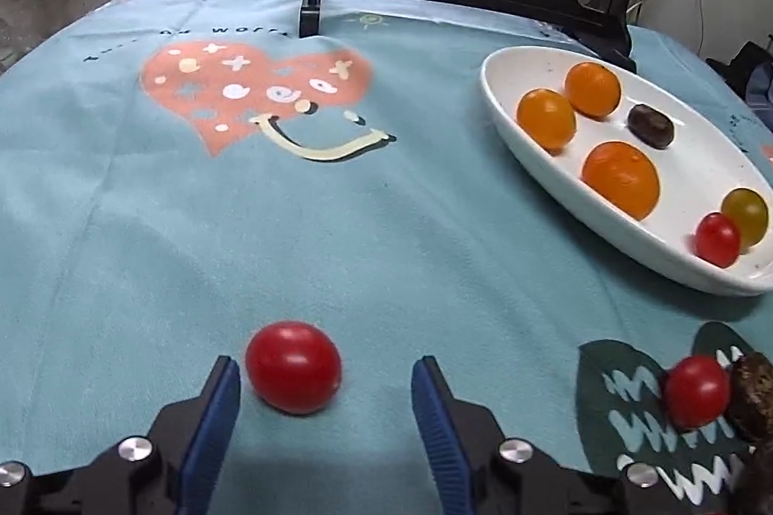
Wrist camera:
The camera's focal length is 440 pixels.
The small red tomato at (x=289, y=359) has a width of 3.0 centimetres.
